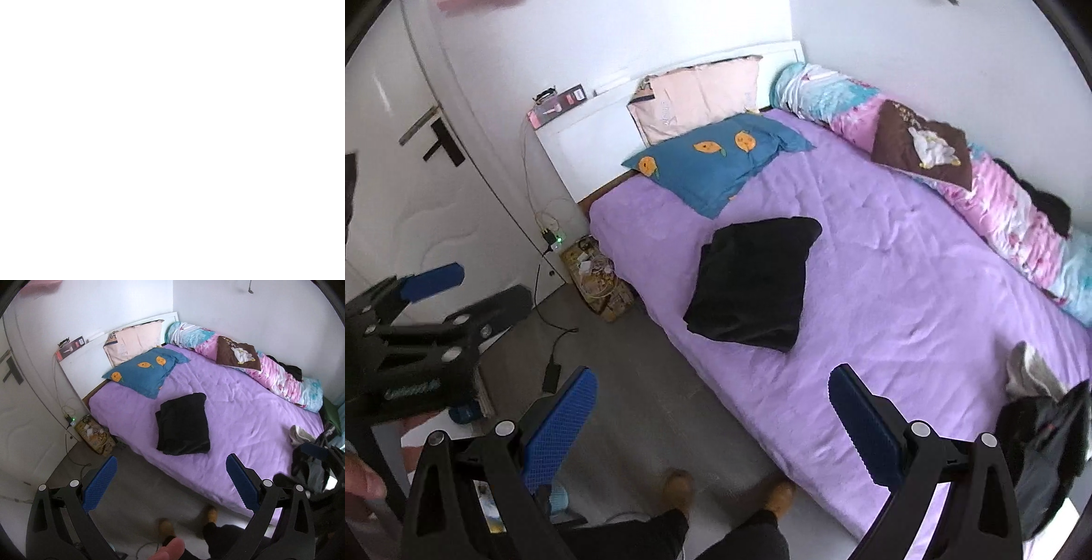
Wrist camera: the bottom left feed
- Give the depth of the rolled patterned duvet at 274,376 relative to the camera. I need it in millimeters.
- 929 millimeters.
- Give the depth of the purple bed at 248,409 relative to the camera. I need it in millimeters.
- 857 millimeters.
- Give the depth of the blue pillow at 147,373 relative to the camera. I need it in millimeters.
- 941 millimeters.
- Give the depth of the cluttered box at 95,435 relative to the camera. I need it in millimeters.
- 996 millimeters.
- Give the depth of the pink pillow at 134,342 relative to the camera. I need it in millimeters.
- 964 millimeters.
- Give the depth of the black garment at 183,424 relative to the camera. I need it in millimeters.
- 700 millimeters.
